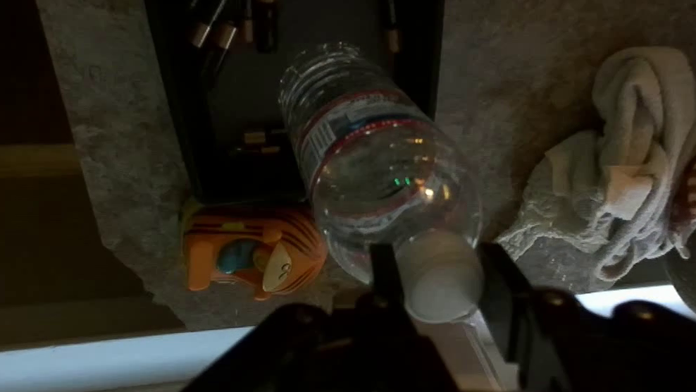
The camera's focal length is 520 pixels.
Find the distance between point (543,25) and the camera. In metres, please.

~0.389 metres

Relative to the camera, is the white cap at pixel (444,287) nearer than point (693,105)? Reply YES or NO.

YES

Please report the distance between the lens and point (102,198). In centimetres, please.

~39.9 centimetres

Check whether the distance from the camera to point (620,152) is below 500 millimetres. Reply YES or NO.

YES

